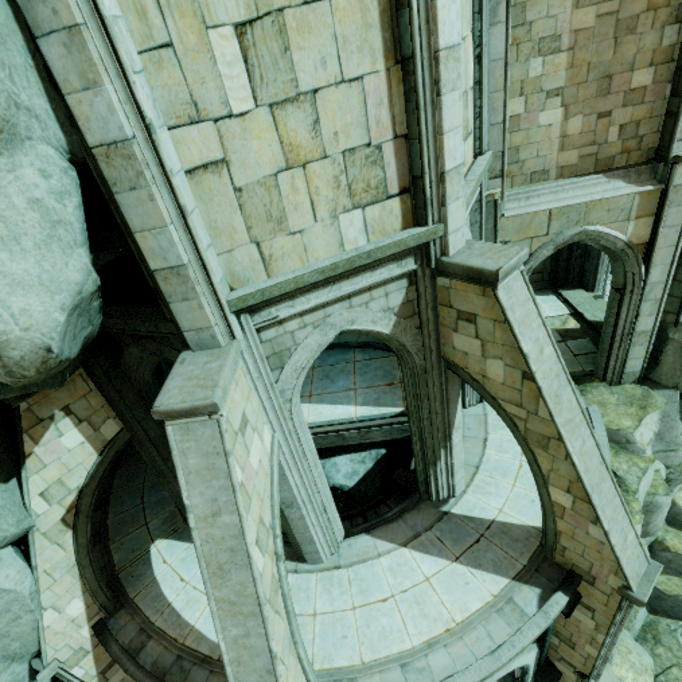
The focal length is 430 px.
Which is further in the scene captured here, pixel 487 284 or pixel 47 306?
pixel 487 284

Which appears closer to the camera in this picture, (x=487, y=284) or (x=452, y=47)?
(x=452, y=47)

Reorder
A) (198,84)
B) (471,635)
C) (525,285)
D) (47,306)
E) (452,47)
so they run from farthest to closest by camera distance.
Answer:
(471,635) > (525,285) > (452,47) > (198,84) > (47,306)

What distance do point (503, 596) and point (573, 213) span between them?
861cm

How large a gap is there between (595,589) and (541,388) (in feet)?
16.5

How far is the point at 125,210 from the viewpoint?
16.6ft

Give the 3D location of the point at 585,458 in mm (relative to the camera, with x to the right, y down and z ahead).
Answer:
(4202, 2039, 7359)

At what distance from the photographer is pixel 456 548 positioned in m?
9.66

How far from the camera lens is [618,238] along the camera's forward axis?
10507 mm

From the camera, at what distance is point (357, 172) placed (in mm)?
6240

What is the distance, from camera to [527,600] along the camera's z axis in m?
8.50

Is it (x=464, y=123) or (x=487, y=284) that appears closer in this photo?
(x=487, y=284)

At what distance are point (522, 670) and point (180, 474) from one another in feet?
35.0

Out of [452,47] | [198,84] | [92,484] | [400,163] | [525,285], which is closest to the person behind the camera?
[198,84]

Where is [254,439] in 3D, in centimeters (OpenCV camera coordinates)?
(-132, 152, 647)

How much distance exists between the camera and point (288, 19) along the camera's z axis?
202 inches

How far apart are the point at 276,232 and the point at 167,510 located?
972 cm

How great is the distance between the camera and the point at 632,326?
11.8 metres

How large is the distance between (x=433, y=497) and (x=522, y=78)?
9525 millimetres

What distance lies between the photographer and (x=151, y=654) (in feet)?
29.4

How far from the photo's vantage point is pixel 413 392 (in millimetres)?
8797

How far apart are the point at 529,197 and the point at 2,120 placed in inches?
386

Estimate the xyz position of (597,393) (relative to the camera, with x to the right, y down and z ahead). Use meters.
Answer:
(7.55, 1.59, 12.73)
